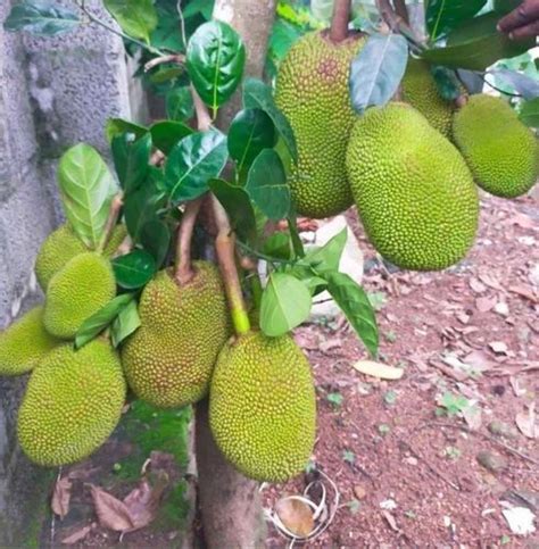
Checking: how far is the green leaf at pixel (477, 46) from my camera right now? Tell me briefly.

About 5.1 feet from the camera.

